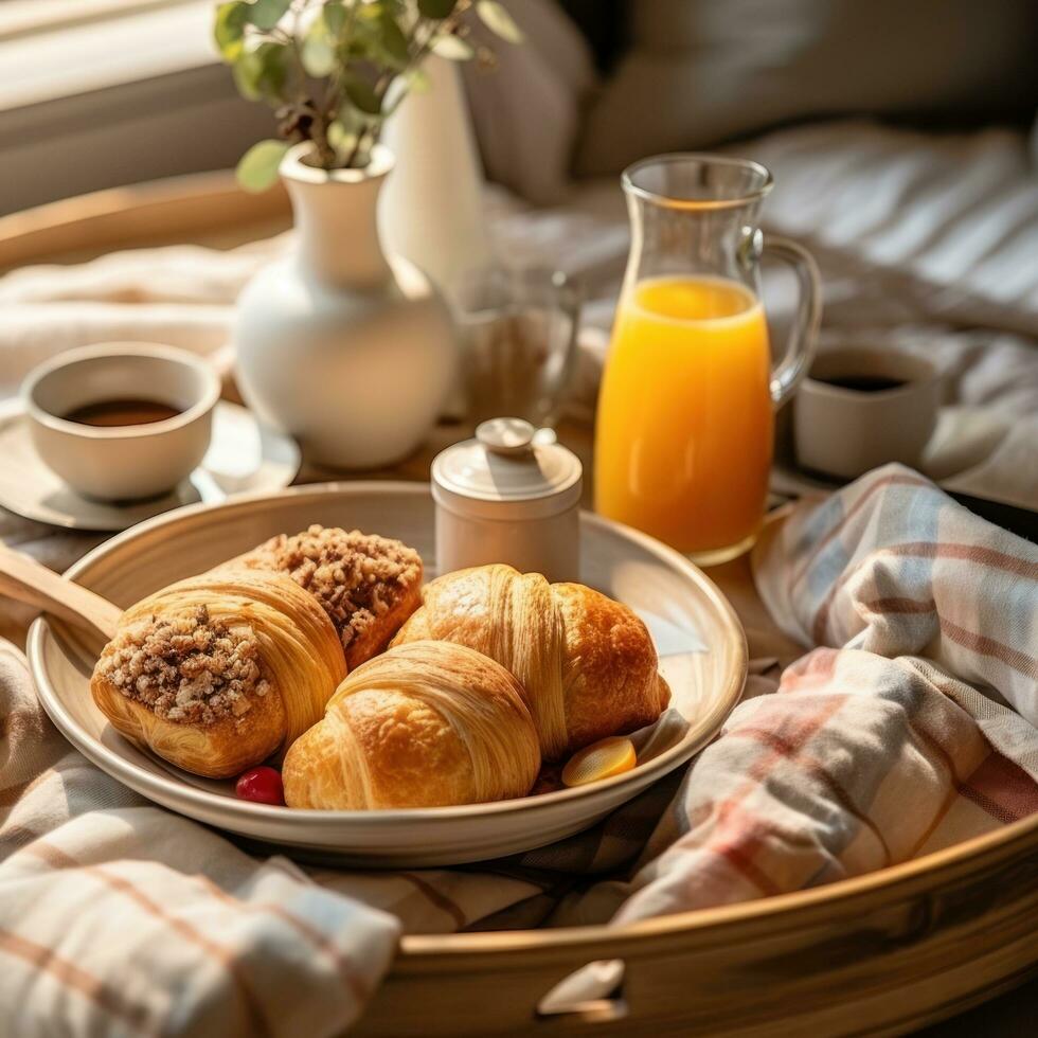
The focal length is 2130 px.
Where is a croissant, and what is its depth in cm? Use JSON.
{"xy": [551, 650], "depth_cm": 90.9}
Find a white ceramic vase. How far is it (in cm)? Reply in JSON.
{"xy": [342, 328], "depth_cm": 112.4}
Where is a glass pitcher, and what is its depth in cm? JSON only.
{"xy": [696, 358], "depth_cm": 107.6}
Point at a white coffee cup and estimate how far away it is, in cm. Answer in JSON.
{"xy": [121, 444], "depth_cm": 107.4}
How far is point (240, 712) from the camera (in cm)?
88.8
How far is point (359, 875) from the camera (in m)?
0.86
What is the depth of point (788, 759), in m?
0.88
